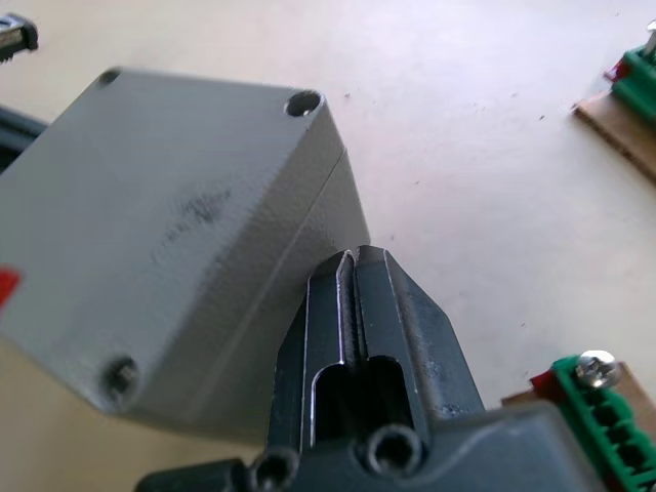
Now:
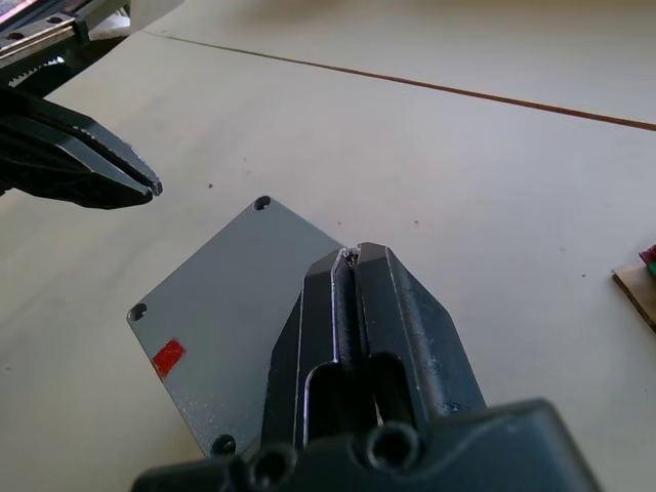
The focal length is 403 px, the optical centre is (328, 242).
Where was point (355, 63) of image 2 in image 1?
out of view
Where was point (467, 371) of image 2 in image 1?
on the gripper
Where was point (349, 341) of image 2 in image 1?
on the gripper
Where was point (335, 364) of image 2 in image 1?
on the gripper
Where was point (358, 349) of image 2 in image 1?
on the gripper
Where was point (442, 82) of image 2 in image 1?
out of view
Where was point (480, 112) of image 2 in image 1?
out of view
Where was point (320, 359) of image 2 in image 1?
on the gripper
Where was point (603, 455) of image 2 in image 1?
out of view
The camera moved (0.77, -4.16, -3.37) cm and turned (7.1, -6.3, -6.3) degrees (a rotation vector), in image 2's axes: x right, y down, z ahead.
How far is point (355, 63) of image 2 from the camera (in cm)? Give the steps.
Same point in image 1: out of view, so can't triangulate
Depth ≈ 30.1 cm
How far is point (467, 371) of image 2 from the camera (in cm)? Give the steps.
Same point in image 1: it moves with the camera, so can't triangulate
Depth ≈ 6.1 cm
